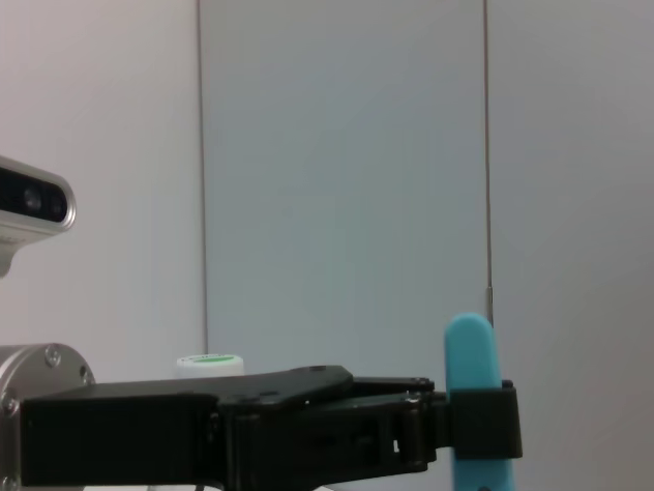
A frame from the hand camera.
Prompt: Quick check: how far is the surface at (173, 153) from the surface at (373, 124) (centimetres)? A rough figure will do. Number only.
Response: 30

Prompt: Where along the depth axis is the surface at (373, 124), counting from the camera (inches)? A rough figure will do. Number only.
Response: 23

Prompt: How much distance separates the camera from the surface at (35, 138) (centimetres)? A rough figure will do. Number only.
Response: 69

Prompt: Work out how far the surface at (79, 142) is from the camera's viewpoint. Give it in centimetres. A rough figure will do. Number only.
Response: 71

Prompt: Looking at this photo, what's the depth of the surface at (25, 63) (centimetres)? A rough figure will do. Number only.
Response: 68

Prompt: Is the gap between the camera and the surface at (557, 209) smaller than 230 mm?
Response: no

